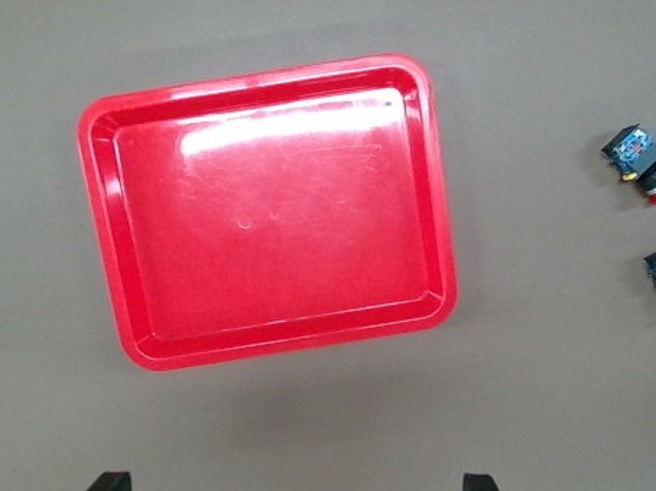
The camera sees point (419, 6) at a depth of 55.2 cm.
The straight-line distance between point (62, 200) and point (278, 74) is 24.8 cm.
Relative to the camera, point (639, 464) sits at a depth of 59.6 cm.
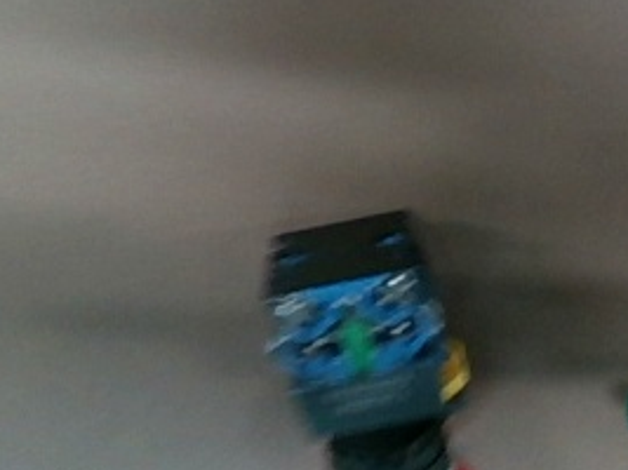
The camera sees point (212, 217) at a depth of 21.5 cm.
The straight-line distance between point (212, 217) and point (29, 191) is 4.0 cm.
Relative to the camera, point (203, 410) sits at a depth of 23.9 cm.
